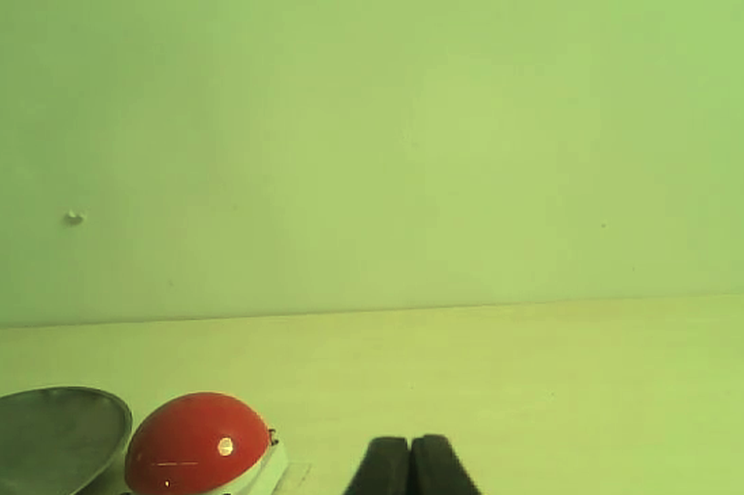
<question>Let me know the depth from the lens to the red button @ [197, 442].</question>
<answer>about 413 mm</answer>
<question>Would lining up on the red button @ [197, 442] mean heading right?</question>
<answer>no</answer>
